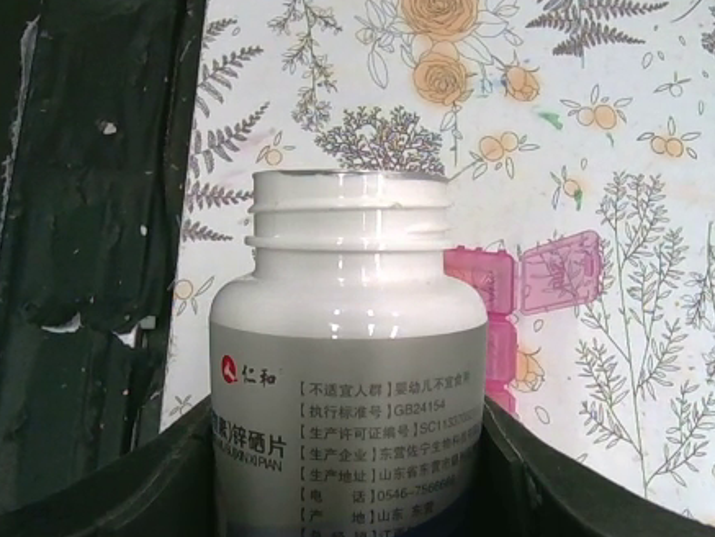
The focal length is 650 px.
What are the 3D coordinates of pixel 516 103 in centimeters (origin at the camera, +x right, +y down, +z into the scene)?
(7.6, -7.9, 31.6)

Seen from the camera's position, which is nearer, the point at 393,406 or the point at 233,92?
the point at 393,406

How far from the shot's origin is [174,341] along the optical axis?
0.269 meters

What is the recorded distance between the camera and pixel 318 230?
10.1cm

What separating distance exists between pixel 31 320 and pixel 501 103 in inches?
9.23

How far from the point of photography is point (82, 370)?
0.266 meters

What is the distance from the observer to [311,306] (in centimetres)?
9.7

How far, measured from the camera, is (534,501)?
8.6 cm

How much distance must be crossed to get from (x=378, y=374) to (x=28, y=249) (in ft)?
0.770

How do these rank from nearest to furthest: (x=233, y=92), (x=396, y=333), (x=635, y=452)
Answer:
(x=396, y=333) → (x=635, y=452) → (x=233, y=92)

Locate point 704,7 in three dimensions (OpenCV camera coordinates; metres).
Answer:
(0.179, -0.135, 0.342)

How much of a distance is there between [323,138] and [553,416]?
6.37 inches

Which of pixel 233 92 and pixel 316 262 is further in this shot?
pixel 233 92

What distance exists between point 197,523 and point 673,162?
29.0cm

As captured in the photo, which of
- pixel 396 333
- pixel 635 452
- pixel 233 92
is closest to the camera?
pixel 396 333

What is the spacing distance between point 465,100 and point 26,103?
203 millimetres

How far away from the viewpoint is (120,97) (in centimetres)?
30.4

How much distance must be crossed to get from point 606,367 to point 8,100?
0.964ft

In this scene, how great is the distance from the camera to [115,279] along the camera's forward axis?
0.279m

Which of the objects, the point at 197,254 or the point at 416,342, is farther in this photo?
the point at 197,254

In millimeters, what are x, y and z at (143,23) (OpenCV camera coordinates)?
(-103, -117, 316)

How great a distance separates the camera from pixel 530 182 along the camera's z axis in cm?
30.5

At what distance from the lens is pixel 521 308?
26.2 centimetres
